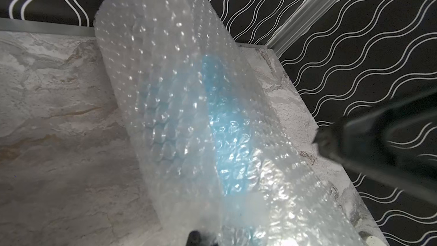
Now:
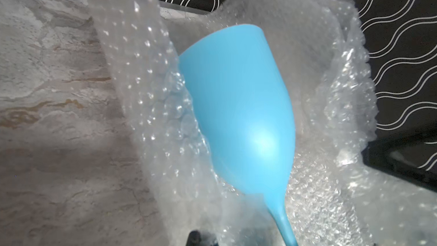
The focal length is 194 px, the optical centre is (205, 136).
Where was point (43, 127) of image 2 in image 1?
[23, 162]
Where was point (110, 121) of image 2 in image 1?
[87, 151]
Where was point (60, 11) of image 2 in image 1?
[41, 55]
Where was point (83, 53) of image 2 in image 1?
[62, 90]
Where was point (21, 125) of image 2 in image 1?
[2, 162]
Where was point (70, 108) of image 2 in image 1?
[48, 143]
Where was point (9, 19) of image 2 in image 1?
out of view
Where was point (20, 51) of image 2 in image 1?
[4, 95]
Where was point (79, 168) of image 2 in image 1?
[56, 197]
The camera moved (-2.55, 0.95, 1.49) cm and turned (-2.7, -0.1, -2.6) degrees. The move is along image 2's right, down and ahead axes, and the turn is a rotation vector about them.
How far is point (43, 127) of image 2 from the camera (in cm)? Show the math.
In image 1: (23, 162)
Lens distortion: small
With the camera's turn undone = (23, 162) rotated by (2.7, 0.1, 2.6) degrees = (24, 145)
Disparity in x = 24 - 43 = -19 px
Pixels from centre = 24 - 205 = -181 px
Depth = (focal length * move right - pixels from centre * move ahead) / disparity = (194 * (-2.55) - (-181) * 1.49) / (-19) = (-494.7 - (-269.69)) / (-19) = -225.01 / (-19) = 11.8 cm
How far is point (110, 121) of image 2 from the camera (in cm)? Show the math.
In image 1: (87, 151)
Lens distortion: small
With the camera's turn undone = (87, 151) rotated by (2.7, 0.1, 2.6) degrees = (87, 136)
Disparity in x = 87 - 110 = -23 px
Pixels from centre = 87 - 205 = -118 px
Depth = (focal length * move right - pixels from centre * move ahead) / disparity = (194 * (-2.55) - (-118) * 1.49) / (-23) = (-494.7 - (-175.82)) / (-23) = -318.88 / (-23) = 13.9 cm
